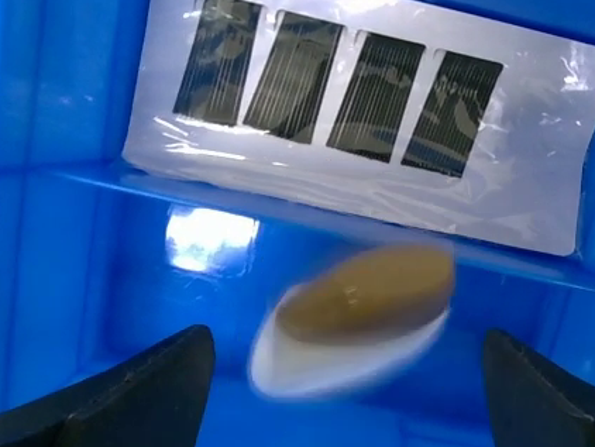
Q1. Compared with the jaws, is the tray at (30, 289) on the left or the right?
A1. left

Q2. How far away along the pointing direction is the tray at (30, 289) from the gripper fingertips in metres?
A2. 0.017 m

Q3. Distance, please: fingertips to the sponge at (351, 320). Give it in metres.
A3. 0.017 m

